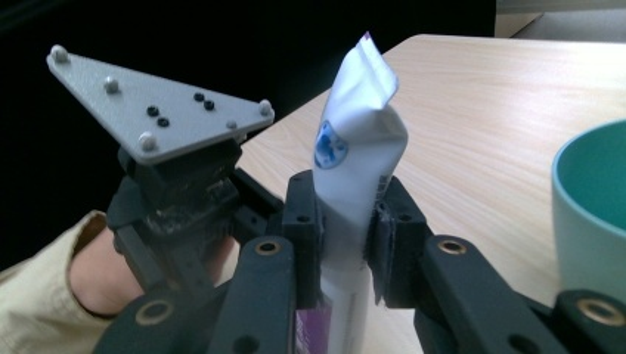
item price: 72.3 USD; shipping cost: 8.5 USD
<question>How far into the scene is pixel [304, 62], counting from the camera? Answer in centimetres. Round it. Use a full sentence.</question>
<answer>From the look of it, pixel [304, 62] is 101 cm from the camera.</answer>
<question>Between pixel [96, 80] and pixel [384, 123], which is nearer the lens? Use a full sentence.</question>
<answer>Between pixel [384, 123] and pixel [96, 80], the one more in the foreground is pixel [384, 123].</answer>
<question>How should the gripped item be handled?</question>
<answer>Gently, without squeezing too hard.</answer>
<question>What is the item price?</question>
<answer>72.3 USD</answer>
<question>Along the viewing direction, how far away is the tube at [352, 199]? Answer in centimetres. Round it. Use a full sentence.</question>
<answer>Measured from the camera, the tube at [352, 199] is 8 cm away.</answer>
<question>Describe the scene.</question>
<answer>A black gripper holds a crumpled, mostly white tube-like item above a light wood-grain table. A teal round container is at the right edge. On the left, a person's hand and beige sleeve are beside a black device with a grey triangular plate carrying small round markers.</answer>
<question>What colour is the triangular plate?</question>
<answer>Light grey.</answer>
